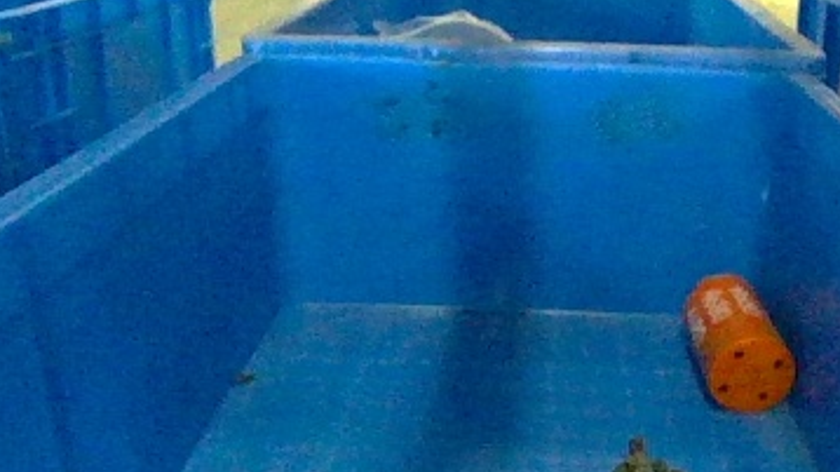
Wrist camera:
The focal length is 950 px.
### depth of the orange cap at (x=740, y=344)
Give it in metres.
Close to 0.477 metres.

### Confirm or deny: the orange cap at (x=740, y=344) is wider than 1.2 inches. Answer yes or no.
Yes

